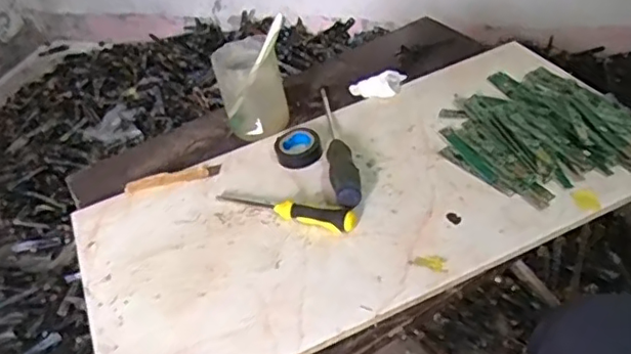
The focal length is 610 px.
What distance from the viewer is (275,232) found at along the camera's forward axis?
60.7 centimetres

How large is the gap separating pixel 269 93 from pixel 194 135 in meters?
0.123

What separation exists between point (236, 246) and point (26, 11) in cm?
147.3

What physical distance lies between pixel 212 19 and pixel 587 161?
1200mm

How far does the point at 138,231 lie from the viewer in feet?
2.080

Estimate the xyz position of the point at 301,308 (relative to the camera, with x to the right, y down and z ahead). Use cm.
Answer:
(-1.2, 11.4, 53.3)

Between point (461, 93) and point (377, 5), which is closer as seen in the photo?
point (461, 93)

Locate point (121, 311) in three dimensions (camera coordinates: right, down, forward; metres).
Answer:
(-0.175, 0.122, 0.555)

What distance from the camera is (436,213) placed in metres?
0.596

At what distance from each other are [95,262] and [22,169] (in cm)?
92.3

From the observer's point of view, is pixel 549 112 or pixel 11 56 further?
pixel 11 56

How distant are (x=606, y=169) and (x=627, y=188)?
0.031m

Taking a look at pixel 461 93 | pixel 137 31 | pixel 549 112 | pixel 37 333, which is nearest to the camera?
pixel 549 112

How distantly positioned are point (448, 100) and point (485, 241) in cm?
21.8

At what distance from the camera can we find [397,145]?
2.224ft

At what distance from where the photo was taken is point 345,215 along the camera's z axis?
0.586 m

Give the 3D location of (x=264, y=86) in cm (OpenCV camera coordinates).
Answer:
(-5.7, -10.2, 69.5)

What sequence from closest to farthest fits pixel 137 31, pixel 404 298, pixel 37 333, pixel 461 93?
pixel 404 298 → pixel 461 93 → pixel 37 333 → pixel 137 31

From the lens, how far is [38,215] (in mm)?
1300

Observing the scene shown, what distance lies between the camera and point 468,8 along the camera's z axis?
1.302 meters

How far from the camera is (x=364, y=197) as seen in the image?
2.049ft

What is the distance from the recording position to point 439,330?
3.209 feet

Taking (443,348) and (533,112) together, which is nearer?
(533,112)
